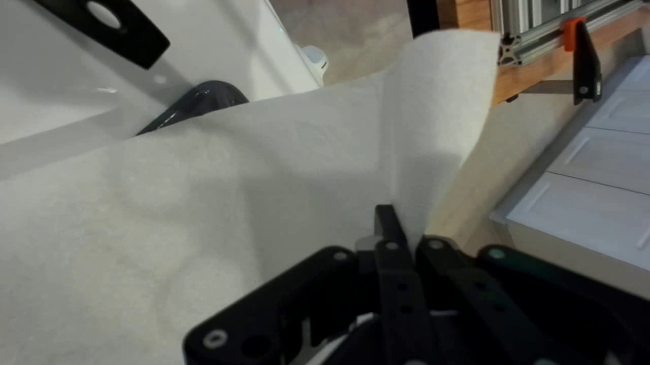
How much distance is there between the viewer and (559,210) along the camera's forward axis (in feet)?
5.729

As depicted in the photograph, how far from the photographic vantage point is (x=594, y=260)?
1.576 meters

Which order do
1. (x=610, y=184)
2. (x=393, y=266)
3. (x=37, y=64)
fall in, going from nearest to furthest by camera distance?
(x=393, y=266) → (x=37, y=64) → (x=610, y=184)

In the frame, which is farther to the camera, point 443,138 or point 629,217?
point 629,217

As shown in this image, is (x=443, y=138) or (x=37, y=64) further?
(x=37, y=64)

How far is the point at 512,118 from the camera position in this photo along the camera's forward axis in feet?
5.917

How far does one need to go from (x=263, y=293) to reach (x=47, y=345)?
17.6 centimetres

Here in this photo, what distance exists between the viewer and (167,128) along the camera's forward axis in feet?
0.710

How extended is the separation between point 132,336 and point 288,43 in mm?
201

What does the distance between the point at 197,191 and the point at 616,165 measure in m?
2.101

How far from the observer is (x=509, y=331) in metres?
0.079

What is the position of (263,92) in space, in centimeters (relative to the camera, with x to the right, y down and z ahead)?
(-4.1, -6.1, 24.5)

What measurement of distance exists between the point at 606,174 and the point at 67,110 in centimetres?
211.6

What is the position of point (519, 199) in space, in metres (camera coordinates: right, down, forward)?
(0.981, 0.075, 1.895)

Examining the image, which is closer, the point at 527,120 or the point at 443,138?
the point at 443,138

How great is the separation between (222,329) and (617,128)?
2359 mm

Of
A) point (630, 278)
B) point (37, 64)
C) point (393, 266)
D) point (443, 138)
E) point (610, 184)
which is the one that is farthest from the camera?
point (610, 184)

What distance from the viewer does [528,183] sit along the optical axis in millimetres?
1930

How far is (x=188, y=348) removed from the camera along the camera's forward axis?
0.082 m

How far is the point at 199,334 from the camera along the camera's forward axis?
0.286ft

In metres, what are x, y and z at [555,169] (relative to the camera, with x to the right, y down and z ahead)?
(1.170, -0.080, 1.910)

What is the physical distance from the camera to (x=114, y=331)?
0.693 ft

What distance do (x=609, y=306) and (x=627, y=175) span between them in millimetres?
2052
